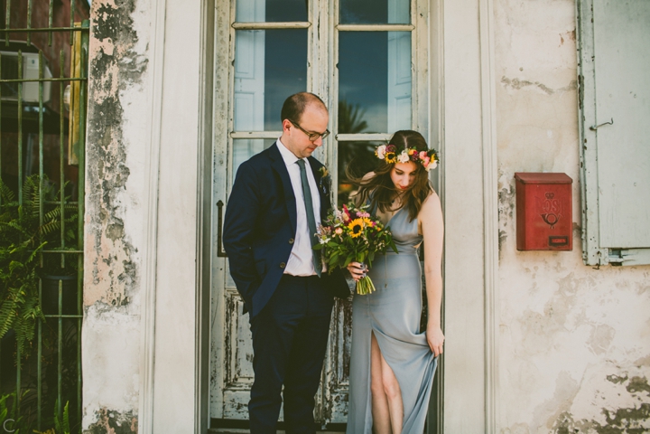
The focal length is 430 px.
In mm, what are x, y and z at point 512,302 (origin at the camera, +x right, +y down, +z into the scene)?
(1239, 564, 2875)

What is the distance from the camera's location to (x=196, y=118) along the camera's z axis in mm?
2973

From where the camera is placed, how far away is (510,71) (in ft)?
9.51

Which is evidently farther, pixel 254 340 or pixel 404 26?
pixel 404 26

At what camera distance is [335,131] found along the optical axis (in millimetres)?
3285

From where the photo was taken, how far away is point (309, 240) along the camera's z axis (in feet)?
8.13

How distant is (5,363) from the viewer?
196 inches

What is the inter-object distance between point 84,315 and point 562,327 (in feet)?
10.5

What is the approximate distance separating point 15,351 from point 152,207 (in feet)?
5.79

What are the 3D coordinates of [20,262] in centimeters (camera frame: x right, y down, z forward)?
(-208, 31, 296)

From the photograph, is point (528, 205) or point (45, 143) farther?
point (45, 143)

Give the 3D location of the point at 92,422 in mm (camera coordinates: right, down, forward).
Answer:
(-1572, 1389, 2941)

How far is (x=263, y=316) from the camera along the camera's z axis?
2424 millimetres

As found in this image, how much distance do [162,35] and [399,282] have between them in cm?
228

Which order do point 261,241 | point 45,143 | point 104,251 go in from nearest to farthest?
point 261,241
point 104,251
point 45,143

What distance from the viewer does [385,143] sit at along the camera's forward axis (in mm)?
2621

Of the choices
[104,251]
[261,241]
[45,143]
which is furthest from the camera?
[45,143]

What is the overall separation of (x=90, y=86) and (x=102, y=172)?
596 millimetres

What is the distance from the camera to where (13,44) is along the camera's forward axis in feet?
14.2

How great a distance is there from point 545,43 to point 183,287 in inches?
115

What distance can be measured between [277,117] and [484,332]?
2136 mm

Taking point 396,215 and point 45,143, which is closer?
point 396,215

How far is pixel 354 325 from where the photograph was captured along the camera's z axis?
2.67m
